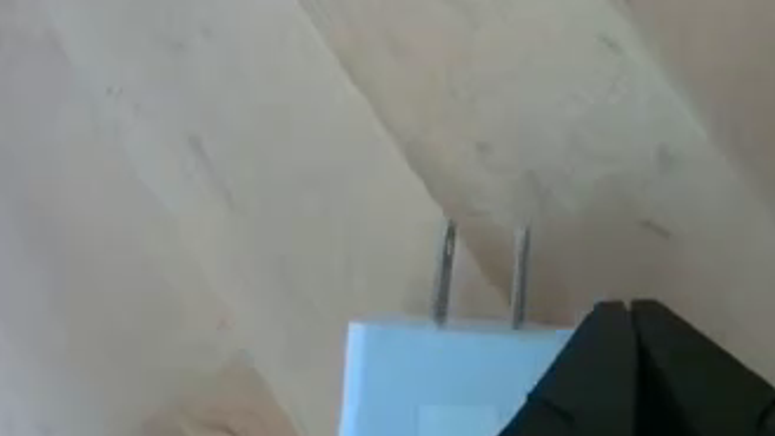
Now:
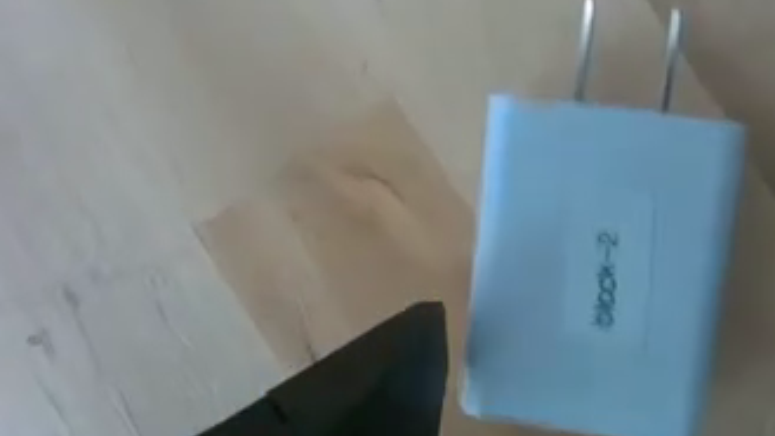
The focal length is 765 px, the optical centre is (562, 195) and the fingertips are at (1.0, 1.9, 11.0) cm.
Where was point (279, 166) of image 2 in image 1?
[138, 422]
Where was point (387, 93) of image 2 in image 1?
[239, 346]
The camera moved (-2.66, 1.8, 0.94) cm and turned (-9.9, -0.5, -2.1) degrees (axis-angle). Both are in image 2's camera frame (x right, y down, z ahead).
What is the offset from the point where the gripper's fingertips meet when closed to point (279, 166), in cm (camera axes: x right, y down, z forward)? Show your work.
Match in image 1: (138, 422)
Lens distortion: small
With the camera's turn undone = (138, 422) rotated by (9.9, 0.5, 2.1) degrees = (155, 268)
Shift in x = 155 - 279 = -124 px
Pixels from centre = 155 - 562 = -407 px
Depth = (focal length * move right - pixels from centre * move ahead) / shift = (765 * (-2.66) - (-407) * 0.94) / (-124) = (-2034.9 - (-382.58)) / (-124) = -1652.32 / (-124) = 13.3 cm
Right of the camera = (x - centre x) * depth / focal length = (279 - 562) * 13.3 / 765 = -4.9 cm
Down from the camera = (y - centre y) * depth / focal length = (166 - 195) * 13.3 / 765 = -0.5 cm
From the fingertips = (right, down, depth) - fingertips = (-4.9, -0.5, 13.3) - (1.0, 1.9, 11.0) = (-5.9, -2.4, 2.3) cm
If I closed now, would that point be between the fingertips? no
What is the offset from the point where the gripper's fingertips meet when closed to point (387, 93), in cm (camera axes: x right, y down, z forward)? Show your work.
Match in image 1: (239, 346)
Lens distortion: small
With the camera's turn undone = (239, 346) rotated by (9.9, 0.5, 2.1) degrees = (250, 200)
Shift in x = 250 - 387 = -137 px
Pixels from centre = 250 - 562 = -312 px
Depth = (focal length * move right - pixels from centre * move ahead) / shift = (765 * (-2.66) - (-312) * 0.94) / (-137) = (-2034.9 - (-293.28)) / (-137) = -1741.62 / (-137) = 12.7 cm
Right of the camera = (x - centre x) * depth / focal length = (387 - 562) * 12.7 / 765 = -2.9 cm
Down from the camera = (y - centre y) * depth / focal length = (93 - 195) * 12.7 / 765 = -1.7 cm
From the fingertips = (right, down, depth) - fingertips = (-2.9, -1.7, 12.7) - (1.0, 1.9, 11.0) = (-3.9, -3.6, 1.7) cm
If I closed now, would that point be between the fingertips? no
